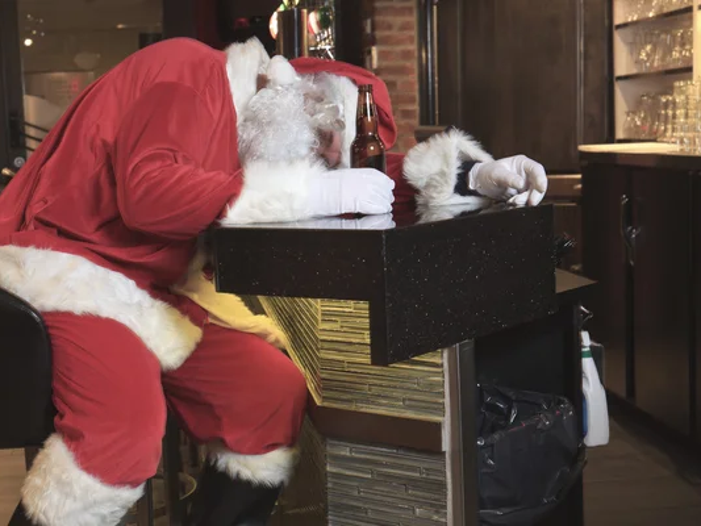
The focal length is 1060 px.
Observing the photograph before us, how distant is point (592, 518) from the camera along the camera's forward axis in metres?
2.86

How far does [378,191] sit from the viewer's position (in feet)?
5.75

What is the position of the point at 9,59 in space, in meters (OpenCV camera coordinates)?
(-2.44, -1.46, 7.60)

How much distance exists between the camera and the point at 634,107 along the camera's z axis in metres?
5.48

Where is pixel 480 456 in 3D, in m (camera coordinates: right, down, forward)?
(0.24, 0.35, 1.94)

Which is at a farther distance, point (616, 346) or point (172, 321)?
point (616, 346)

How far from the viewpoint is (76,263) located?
6.23 feet

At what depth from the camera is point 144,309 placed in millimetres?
1959

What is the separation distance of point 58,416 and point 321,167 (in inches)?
24.3

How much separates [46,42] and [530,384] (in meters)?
6.25

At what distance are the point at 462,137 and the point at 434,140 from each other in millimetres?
56

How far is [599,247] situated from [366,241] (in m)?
2.70

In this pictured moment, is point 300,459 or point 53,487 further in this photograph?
point 300,459

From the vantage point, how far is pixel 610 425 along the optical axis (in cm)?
381

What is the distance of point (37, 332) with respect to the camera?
177 cm

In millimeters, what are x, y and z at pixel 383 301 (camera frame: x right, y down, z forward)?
(46, 54, 1476)

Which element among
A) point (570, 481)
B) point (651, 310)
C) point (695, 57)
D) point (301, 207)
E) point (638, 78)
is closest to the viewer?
point (301, 207)

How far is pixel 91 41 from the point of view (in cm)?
786

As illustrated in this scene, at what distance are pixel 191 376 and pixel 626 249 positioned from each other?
2156 millimetres

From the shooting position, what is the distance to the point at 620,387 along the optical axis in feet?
12.7

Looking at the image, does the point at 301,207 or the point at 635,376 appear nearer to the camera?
the point at 301,207

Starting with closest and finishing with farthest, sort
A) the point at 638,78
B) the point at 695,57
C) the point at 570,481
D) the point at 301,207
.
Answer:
1. the point at 301,207
2. the point at 570,481
3. the point at 695,57
4. the point at 638,78

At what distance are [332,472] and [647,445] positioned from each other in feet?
6.20
